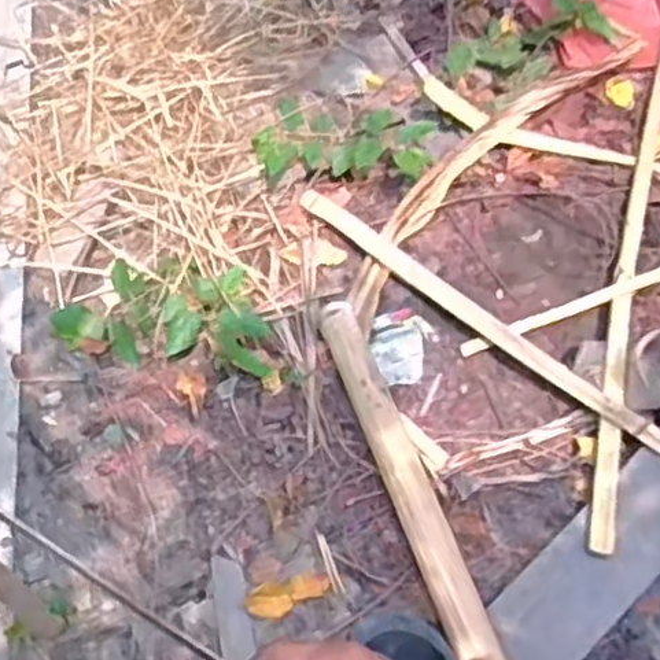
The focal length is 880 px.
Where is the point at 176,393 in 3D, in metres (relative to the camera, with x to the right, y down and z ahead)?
(-0.187, 0.077, 1.043)

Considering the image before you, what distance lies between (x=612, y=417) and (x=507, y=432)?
0.112m

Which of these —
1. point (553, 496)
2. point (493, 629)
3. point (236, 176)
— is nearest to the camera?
point (493, 629)

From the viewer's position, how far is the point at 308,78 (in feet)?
4.219

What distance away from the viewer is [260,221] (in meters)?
1.156

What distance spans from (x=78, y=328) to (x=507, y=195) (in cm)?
58.9

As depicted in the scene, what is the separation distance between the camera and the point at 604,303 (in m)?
1.138

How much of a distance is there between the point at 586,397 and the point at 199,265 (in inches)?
18.93

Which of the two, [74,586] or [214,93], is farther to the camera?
[214,93]

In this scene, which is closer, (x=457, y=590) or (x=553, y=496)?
(x=457, y=590)

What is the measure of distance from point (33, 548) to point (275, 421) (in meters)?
0.307

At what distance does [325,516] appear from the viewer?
0.964 metres

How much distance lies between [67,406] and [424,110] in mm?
643

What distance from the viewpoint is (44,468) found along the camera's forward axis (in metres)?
0.973

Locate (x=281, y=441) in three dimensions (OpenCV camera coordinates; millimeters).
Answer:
(-58, 130, 1011)

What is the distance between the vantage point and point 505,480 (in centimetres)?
96.7

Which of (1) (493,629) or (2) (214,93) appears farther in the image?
(2) (214,93)

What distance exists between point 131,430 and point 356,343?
28.0 cm

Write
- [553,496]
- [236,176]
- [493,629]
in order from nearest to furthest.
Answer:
[493,629] < [553,496] < [236,176]

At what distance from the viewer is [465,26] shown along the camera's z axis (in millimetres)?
1384

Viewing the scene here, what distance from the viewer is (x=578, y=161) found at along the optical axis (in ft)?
4.100

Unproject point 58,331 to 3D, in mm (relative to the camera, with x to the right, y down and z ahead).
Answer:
(-338, 3, 1062)

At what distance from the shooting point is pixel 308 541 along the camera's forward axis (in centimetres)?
93.9
